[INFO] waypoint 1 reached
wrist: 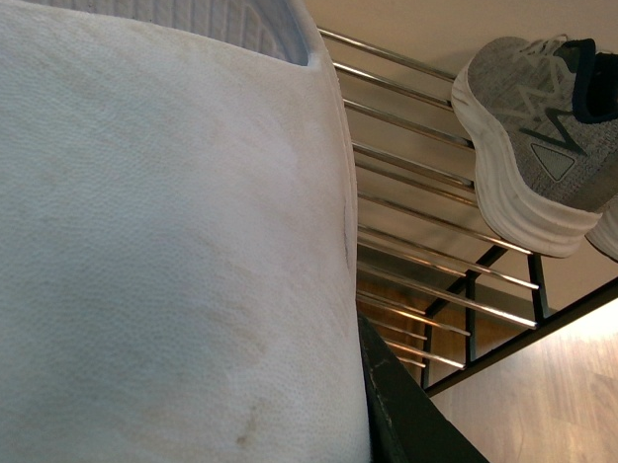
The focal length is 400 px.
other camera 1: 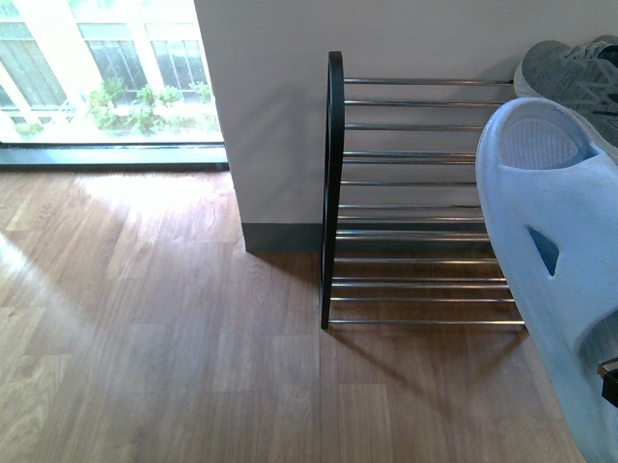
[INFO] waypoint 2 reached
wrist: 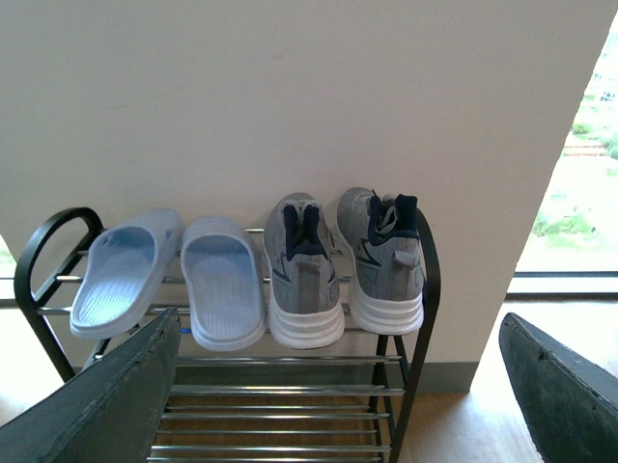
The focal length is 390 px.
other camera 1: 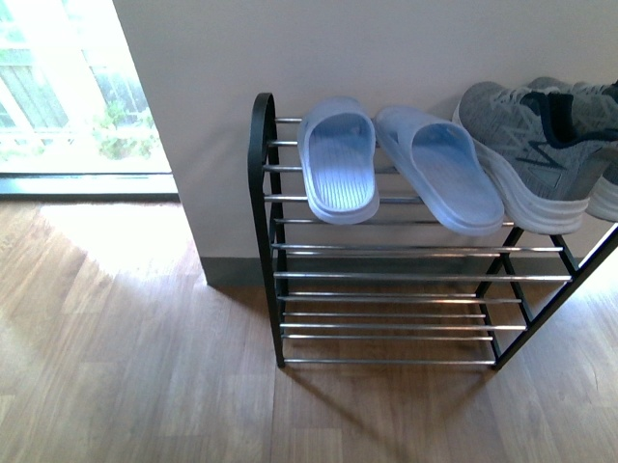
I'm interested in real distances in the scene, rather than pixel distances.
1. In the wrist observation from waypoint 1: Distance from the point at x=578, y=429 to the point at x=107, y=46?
40.2 in
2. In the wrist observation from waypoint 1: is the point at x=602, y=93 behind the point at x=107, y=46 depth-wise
yes
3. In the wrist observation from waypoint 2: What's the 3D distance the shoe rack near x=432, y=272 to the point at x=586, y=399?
14.7 in
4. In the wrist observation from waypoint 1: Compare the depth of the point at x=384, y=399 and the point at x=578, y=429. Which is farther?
the point at x=578, y=429
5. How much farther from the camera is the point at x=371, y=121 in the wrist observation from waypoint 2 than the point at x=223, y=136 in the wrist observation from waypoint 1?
19.3 in
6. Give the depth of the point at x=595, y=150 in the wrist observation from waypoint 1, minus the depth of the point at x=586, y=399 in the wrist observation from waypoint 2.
6.4 in
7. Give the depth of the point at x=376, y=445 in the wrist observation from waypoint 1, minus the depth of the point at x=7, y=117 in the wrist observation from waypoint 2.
-19.0 in
